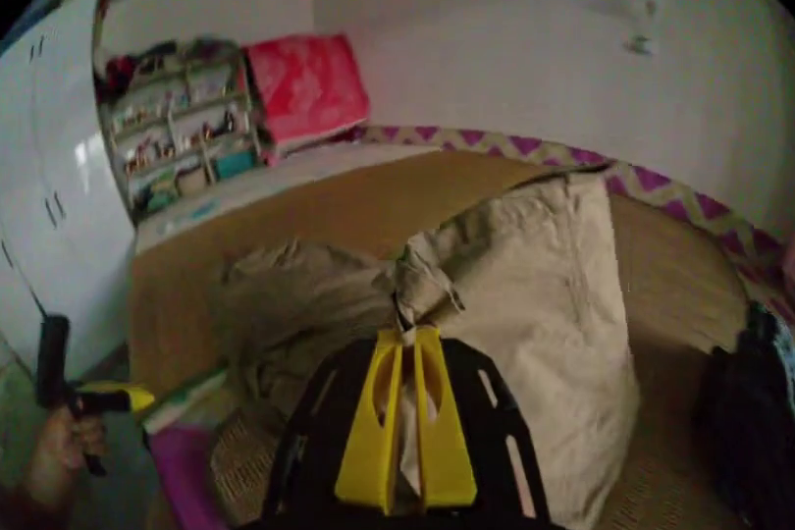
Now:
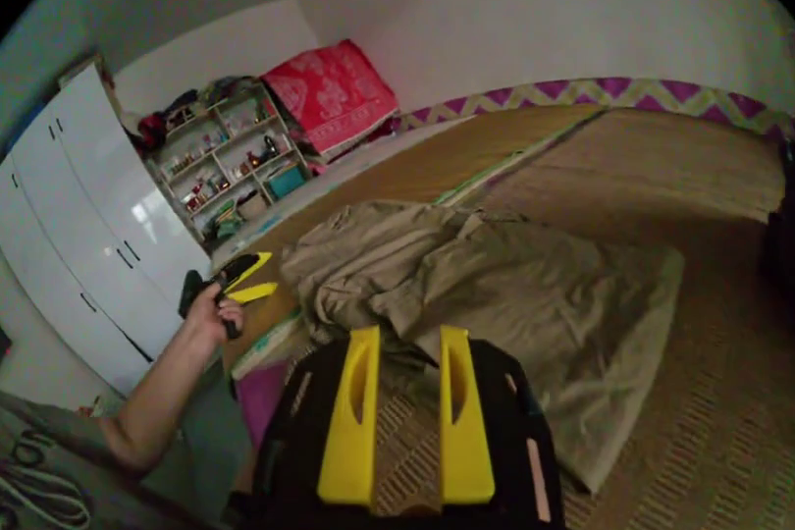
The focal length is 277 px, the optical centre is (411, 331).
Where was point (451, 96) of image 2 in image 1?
[425, 122]
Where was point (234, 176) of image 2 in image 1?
[182, 144]
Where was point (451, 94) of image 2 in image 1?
[425, 120]
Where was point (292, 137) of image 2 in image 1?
[254, 119]
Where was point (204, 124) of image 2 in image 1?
[171, 81]
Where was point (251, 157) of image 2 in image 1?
[206, 129]
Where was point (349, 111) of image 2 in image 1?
[319, 108]
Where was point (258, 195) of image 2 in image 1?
[201, 171]
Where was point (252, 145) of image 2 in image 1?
[211, 117]
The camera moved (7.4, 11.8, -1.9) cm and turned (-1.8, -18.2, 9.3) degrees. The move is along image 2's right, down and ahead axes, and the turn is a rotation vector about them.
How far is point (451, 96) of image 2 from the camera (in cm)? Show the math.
Same point in image 1: (425, 122)
Lens distortion: too large to triangulate
Depth ≈ 176.5 cm
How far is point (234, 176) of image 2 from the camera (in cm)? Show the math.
Same point in image 1: (182, 144)
Lens distortion: too large to triangulate
Depth ≈ 202.4 cm
